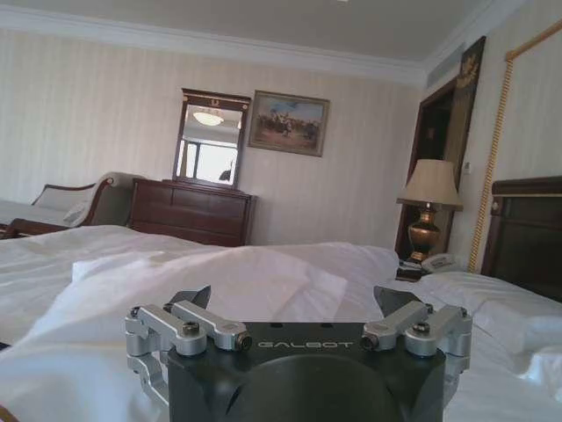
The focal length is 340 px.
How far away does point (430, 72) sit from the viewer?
337.4 centimetres

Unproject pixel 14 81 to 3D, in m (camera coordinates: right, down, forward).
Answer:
(-2.861, -1.436, 3.716)

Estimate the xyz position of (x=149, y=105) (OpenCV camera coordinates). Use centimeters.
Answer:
(-136.5, -115.9, 367.4)

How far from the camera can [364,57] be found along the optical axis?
354.8 centimetres

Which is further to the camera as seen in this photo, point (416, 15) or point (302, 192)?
point (302, 192)

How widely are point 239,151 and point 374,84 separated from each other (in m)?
1.569

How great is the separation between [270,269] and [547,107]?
6.225 feet

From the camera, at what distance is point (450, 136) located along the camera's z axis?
8.656ft

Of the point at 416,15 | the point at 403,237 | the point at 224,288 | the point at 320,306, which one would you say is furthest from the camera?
the point at 403,237

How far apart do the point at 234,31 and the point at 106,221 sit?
88.75 inches

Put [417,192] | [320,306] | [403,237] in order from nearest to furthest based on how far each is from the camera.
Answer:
[320,306] → [417,192] → [403,237]

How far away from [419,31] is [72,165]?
369.9 centimetres

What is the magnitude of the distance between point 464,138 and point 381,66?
1505 mm

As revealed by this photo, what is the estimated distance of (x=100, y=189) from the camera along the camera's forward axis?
3015mm

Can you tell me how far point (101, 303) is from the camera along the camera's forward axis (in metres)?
0.307

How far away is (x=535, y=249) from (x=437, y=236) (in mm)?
759

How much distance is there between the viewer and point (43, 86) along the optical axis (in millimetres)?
3706

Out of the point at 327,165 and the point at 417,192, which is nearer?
the point at 417,192

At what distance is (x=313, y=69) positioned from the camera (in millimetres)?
3583

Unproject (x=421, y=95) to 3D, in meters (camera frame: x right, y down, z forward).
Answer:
(1.497, -1.216, 3.535)

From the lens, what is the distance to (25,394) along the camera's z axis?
0.207m

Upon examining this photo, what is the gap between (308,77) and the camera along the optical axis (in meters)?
3.590

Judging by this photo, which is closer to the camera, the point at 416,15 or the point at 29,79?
the point at 416,15
